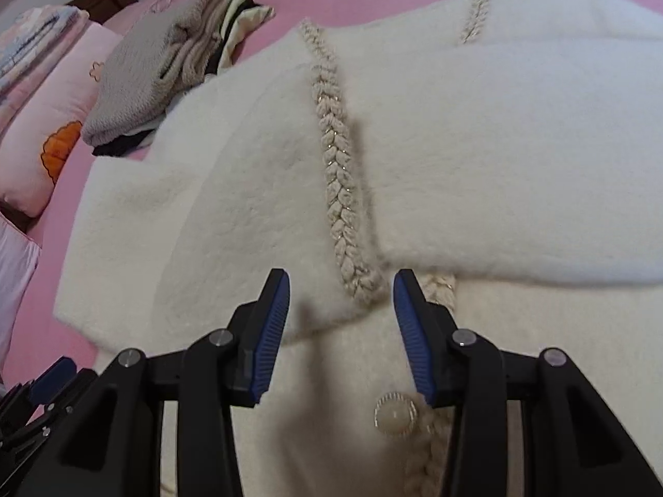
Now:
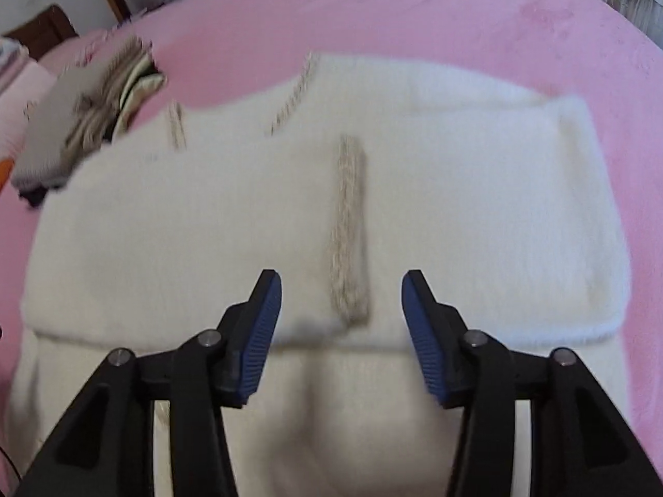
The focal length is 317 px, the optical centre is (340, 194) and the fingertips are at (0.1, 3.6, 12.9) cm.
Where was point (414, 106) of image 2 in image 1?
[608, 31]
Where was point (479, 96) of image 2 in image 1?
[658, 32]
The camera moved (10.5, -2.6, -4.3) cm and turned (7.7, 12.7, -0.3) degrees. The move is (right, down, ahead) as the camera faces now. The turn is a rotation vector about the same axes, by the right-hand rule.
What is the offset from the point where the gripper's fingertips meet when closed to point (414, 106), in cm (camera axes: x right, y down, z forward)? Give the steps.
Same point in image 1: (608, 31)
Lens distortion: too large to triangulate
Estimated depth: about 24.6 cm
Right of the camera: about 6.0 cm
Down from the camera: about -7.1 cm
From the fingertips = (right, down, depth) - fingertips = (6.0, -7.1, 24.6) - (0.1, 3.6, 12.9) = (5.9, -10.7, 11.7) cm
Between the fingers? no
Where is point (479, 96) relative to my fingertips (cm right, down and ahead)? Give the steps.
Same point in image 1: (658, 32)
Lens distortion: too large to triangulate
Estimated depth: about 23.6 cm
Right of the camera: about 11.5 cm
Down from the camera: about -8.1 cm
From the fingertips = (right, down, depth) - fingertips = (11.5, -8.1, 23.6) - (0.1, 3.6, 12.9) = (11.4, -11.7, 10.7) cm
Between the fingers? no
